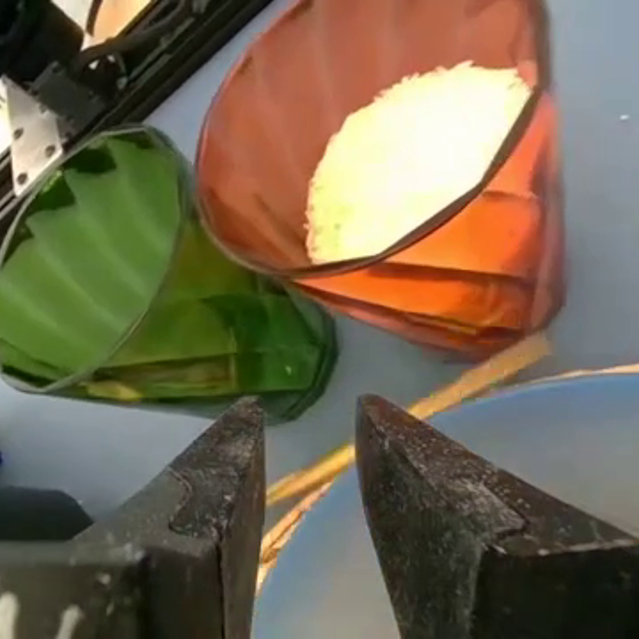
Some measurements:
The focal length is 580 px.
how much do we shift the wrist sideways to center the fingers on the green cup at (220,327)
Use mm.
left: 24

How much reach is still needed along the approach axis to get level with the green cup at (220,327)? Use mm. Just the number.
65

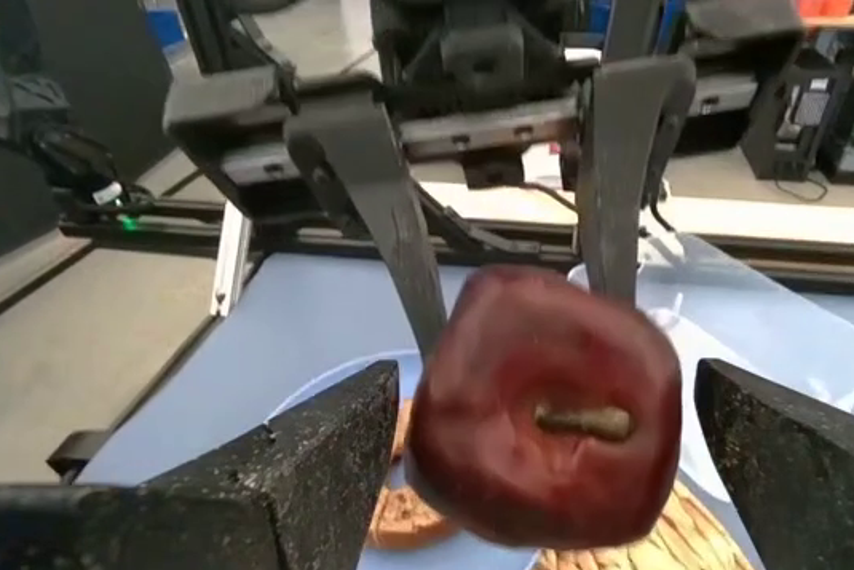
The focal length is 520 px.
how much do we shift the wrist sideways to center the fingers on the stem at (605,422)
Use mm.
right: 10

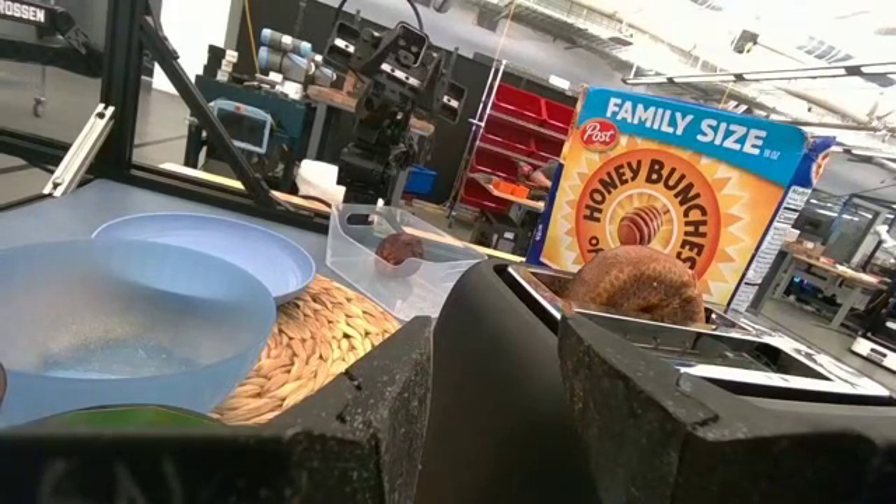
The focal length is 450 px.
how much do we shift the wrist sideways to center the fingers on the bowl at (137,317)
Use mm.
left: 244

